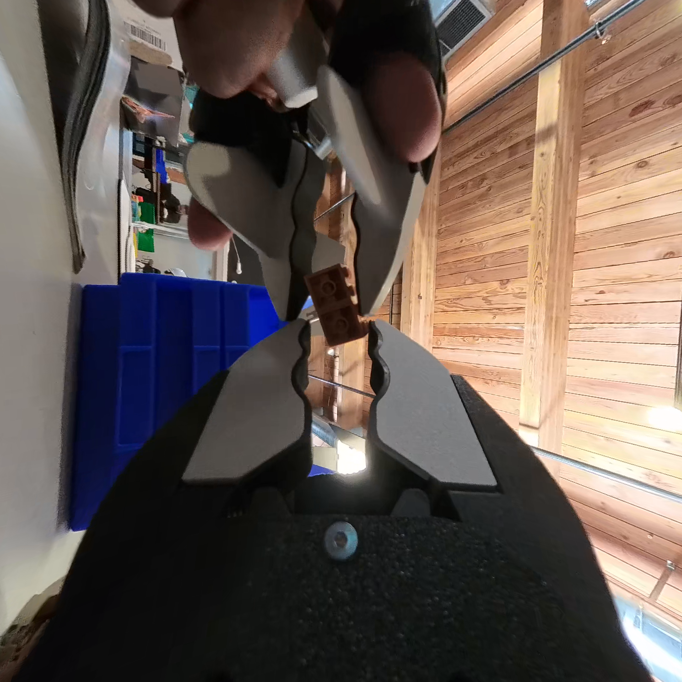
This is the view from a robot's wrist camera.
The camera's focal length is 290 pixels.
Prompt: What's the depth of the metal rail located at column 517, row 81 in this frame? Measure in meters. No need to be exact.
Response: Somewhere near 1.91 m.

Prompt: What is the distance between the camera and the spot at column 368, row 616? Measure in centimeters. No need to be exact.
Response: 4 cm or so.

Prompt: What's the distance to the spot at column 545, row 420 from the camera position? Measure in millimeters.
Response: It's roughly 2009 mm from the lens.

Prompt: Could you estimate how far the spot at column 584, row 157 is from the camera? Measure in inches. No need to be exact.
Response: 81 in from the camera.

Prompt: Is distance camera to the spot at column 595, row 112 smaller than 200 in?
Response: Yes

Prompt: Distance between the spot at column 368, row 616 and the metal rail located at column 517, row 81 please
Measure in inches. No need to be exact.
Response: approx 112 in

